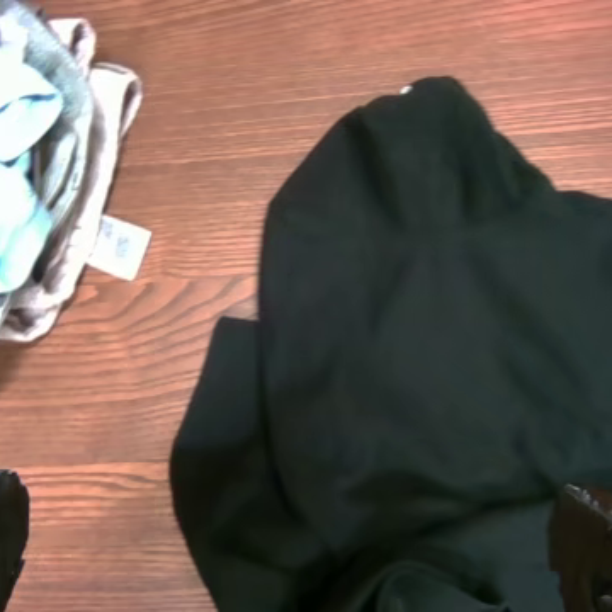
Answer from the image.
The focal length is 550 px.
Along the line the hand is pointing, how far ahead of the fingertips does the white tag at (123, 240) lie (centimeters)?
30.1 centimeters.
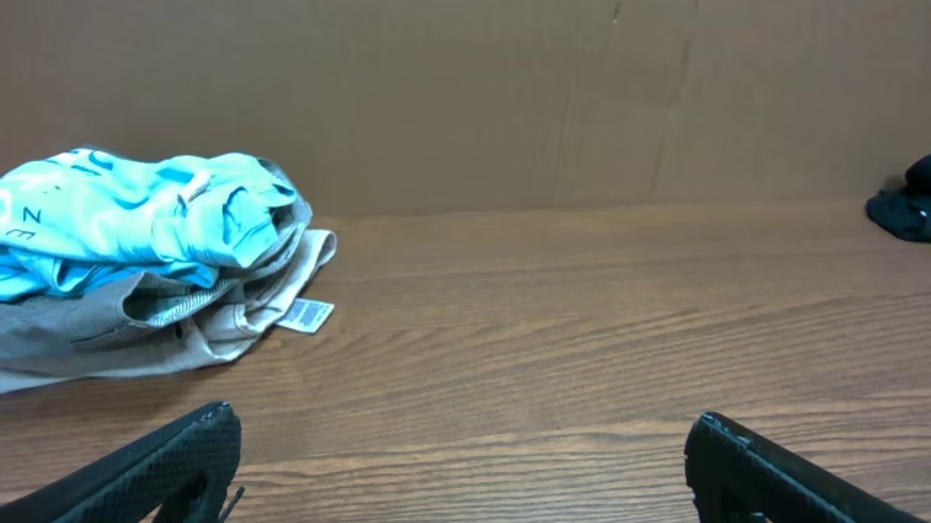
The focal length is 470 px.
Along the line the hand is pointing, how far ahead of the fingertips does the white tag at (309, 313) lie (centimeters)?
28.1 centimeters.
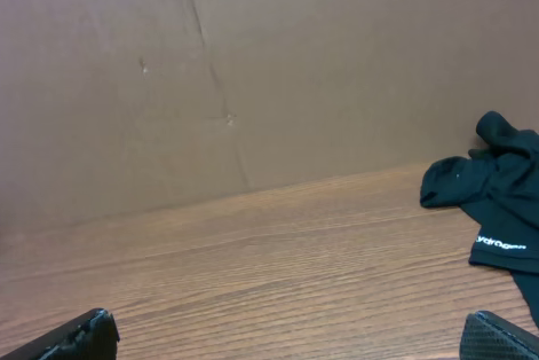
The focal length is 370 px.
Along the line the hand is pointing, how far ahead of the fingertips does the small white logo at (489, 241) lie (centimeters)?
25.6 centimeters.
